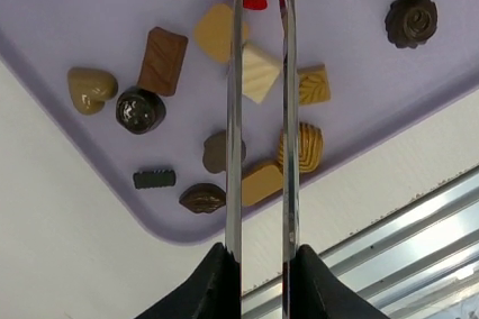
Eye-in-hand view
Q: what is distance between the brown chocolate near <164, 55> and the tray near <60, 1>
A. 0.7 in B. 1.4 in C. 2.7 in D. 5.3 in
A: C.
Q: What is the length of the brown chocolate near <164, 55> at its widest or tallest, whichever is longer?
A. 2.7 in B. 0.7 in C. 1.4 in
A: C.
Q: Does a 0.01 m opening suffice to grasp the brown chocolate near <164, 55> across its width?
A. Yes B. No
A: B.
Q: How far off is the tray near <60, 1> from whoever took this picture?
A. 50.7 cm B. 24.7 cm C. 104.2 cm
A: B.
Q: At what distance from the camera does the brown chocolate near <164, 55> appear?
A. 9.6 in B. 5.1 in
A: A.
